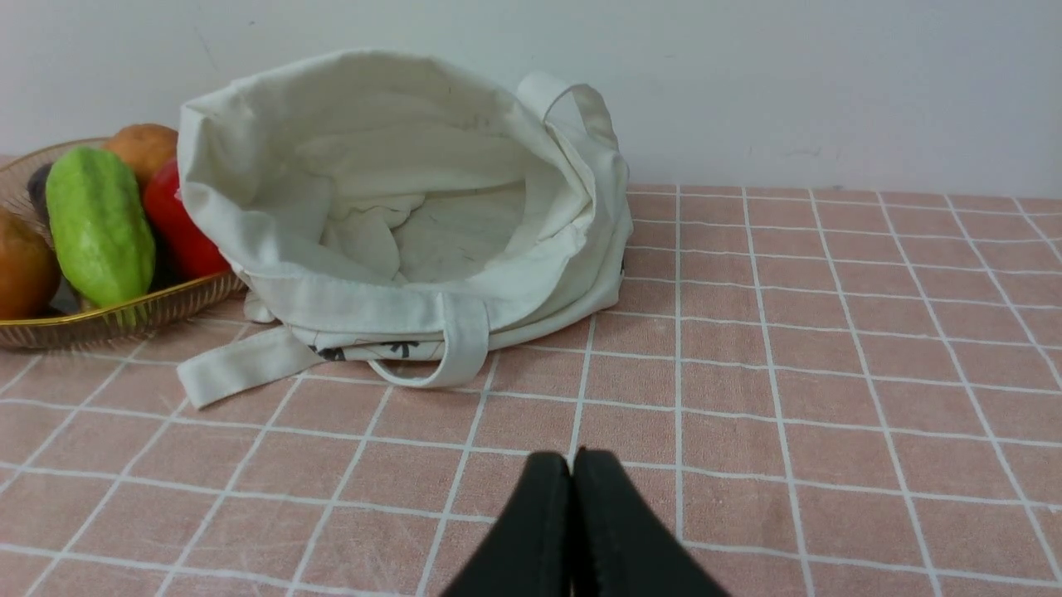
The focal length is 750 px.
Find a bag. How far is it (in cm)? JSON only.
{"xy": [411, 210], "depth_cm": 50.6}
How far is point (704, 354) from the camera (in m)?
0.401
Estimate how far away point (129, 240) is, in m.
0.403
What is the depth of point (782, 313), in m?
0.431
